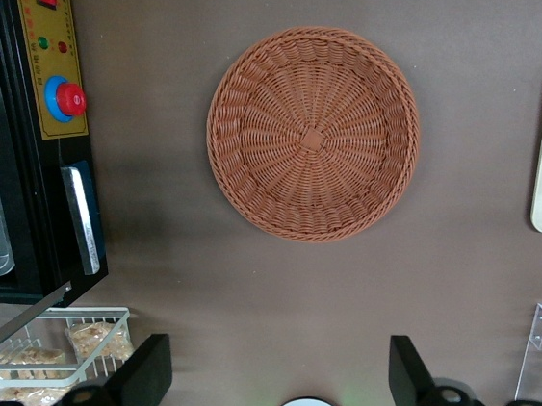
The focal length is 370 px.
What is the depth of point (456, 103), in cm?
54.4
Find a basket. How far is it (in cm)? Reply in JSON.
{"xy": [313, 119], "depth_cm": 54.1}
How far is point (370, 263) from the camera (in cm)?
63.0
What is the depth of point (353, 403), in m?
0.728
